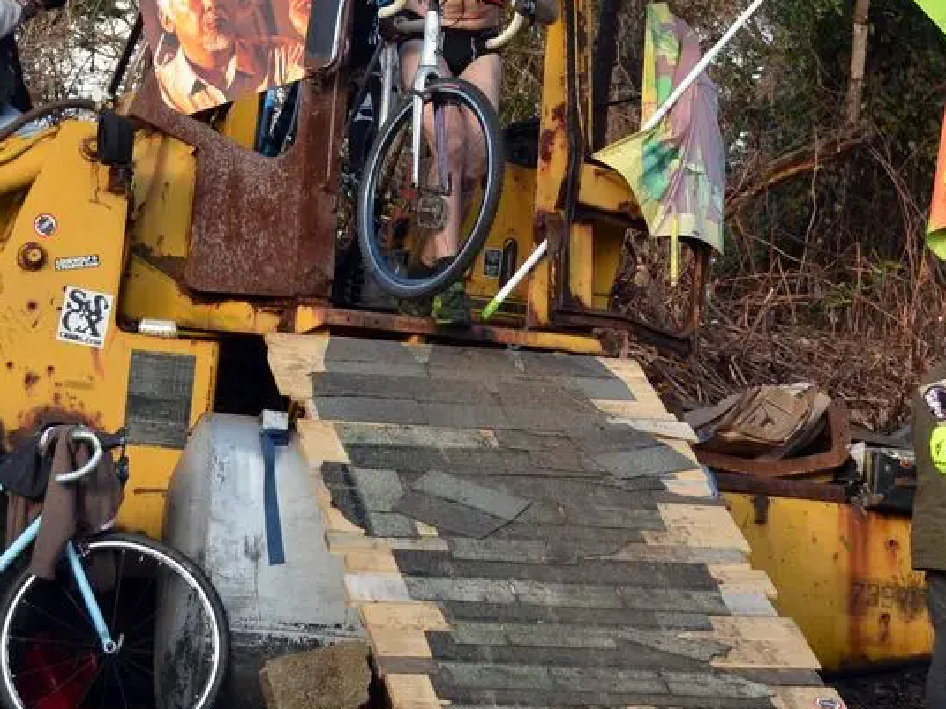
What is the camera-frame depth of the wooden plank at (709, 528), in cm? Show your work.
Edge pixels: (657, 505), (749, 552)
Physical size across the view ≈ 34.6 cm
Size in the image = √((749 − 657)² + (552 − 505)²) = 103 px
Focal length ≈ 2300 px
Distance = focal length × physical size ÷ size in the image = 2300 × 34.6 ÷ 103 = 772.6 cm
